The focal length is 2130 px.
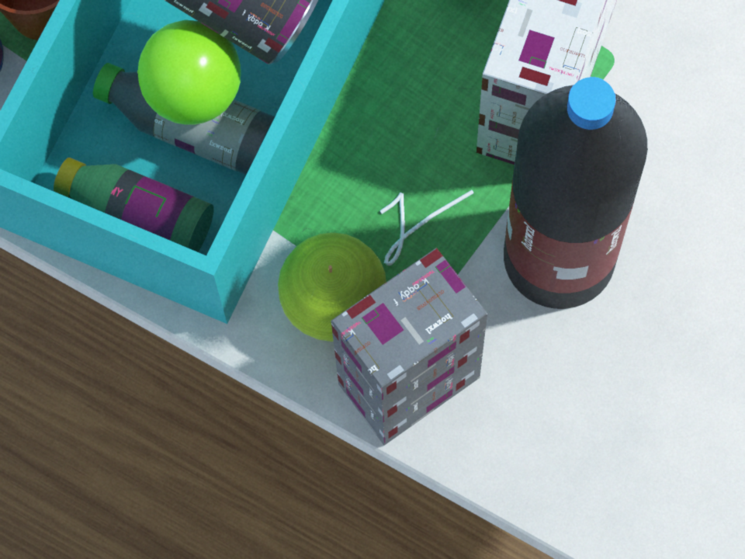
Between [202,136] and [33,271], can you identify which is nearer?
[202,136]

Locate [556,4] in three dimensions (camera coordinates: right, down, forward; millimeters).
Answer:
(134, -201, 1556)

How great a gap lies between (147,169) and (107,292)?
105 mm

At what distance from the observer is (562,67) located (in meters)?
1.540

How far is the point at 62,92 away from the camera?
1659 millimetres

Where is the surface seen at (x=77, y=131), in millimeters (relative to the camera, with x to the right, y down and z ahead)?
(-235, -118, 1696)

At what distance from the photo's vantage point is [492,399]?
1.625 meters

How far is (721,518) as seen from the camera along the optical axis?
5.228ft

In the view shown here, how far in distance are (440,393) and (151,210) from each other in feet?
0.858

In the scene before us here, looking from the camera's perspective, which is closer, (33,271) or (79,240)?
(79,240)

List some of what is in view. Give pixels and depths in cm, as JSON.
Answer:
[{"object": "bottle", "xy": [137, 201], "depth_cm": 162.5}]

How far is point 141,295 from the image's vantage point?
1656 mm

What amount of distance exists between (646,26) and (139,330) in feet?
3.248

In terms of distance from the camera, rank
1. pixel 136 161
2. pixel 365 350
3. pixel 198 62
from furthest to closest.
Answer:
pixel 136 161
pixel 198 62
pixel 365 350

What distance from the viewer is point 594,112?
1.362 meters

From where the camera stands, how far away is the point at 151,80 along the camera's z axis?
1584mm

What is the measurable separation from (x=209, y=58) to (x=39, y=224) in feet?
0.600

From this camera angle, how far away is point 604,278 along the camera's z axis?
1616 mm
